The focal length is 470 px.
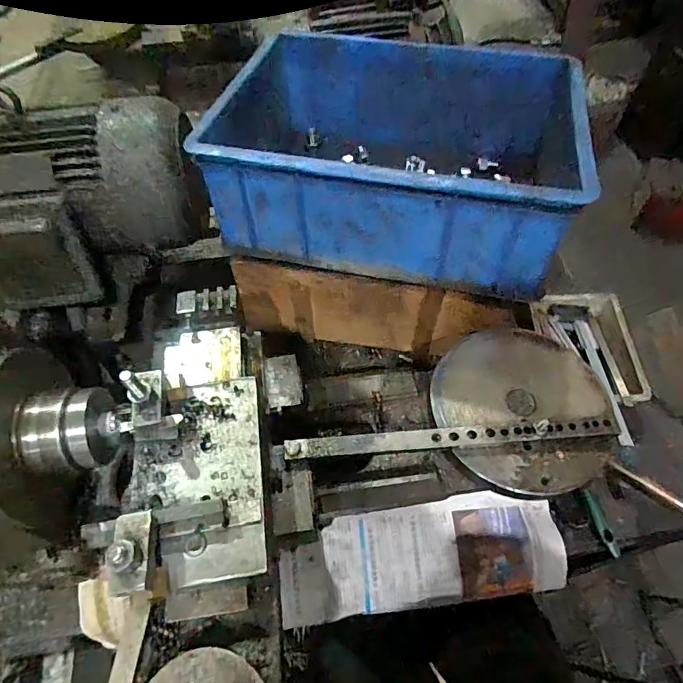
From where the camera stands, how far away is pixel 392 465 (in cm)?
51.0

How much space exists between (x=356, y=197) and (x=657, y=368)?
1.653 metres

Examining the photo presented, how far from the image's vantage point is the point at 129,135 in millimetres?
548

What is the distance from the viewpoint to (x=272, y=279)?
61.0 centimetres

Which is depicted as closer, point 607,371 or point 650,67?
point 607,371

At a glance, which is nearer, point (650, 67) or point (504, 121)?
point (504, 121)

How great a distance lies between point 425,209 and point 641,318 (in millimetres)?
1600

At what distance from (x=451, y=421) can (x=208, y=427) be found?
24.5 cm

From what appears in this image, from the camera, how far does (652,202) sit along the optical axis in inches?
68.29

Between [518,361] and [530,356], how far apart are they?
0.015m

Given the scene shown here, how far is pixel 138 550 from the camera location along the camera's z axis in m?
0.339

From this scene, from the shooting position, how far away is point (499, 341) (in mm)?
532

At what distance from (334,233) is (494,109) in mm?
313

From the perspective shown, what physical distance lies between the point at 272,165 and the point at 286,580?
44.8cm

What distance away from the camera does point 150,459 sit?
0.416 meters

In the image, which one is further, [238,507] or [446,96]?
[446,96]

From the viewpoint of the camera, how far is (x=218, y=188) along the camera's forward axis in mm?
510

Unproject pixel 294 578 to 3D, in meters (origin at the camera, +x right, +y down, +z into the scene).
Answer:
(-0.053, 0.266, 0.528)

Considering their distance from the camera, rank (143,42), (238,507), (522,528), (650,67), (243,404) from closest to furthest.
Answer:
(238,507) < (243,404) < (522,528) < (143,42) < (650,67)

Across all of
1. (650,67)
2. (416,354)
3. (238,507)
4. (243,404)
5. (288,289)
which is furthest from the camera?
(650,67)

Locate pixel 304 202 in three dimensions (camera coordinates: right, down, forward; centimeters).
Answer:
(-3.9, -14.7, 49.9)

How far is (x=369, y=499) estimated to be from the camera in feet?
1.559

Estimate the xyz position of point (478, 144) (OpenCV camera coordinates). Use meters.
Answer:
(0.193, -0.278, 0.664)
